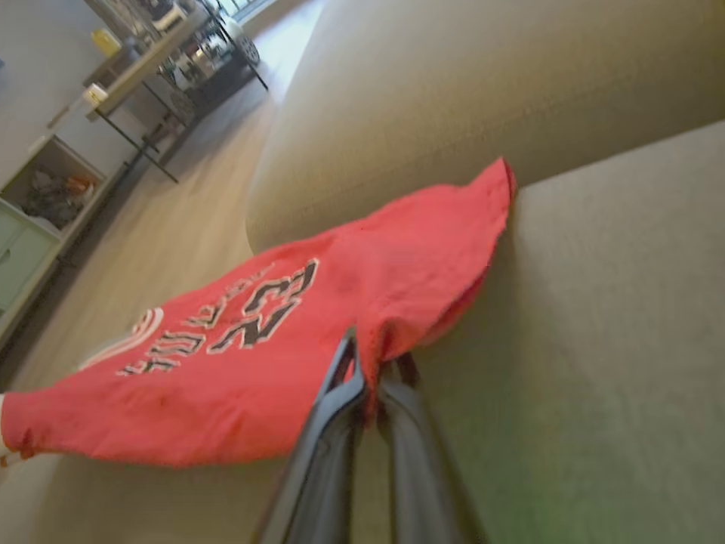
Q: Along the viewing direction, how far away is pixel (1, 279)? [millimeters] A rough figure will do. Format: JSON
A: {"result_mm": 1682}
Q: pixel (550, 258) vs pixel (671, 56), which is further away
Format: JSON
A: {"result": "pixel (671, 56)"}
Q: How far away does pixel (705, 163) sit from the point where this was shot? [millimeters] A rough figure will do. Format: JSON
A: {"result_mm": 202}
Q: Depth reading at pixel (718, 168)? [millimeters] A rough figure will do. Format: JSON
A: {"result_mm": 195}
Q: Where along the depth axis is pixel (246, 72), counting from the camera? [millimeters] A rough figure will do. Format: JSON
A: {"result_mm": 2401}
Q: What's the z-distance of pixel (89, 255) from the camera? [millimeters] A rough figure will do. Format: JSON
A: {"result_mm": 2096}
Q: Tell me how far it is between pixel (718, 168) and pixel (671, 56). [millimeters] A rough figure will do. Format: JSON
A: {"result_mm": 202}
